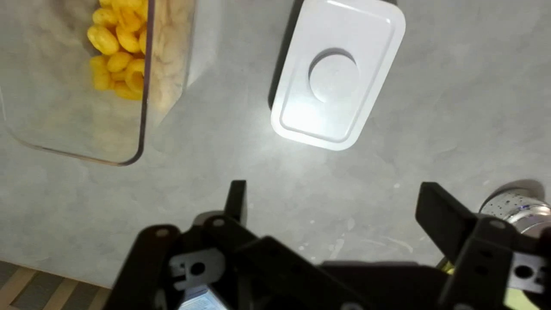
Guess how far pixel 335,281 is from the lens. Give it in m. Answer: 0.078 m
Say the depth of pixel 221,156. Give it in m. Answer: 0.423 m
how far away is pixel 506,13 from the camera in this shot
Give it in m. Answer: 0.338 m
Between pixel 500,138 and pixel 518,156, how far is it in m? Answer: 0.042 m
What's the distance from my viewpoint to pixel 518,156 in m? Answer: 0.421 m
In this picture, how far from the camera is pixel 500,138 in m? Answer: 0.409 m
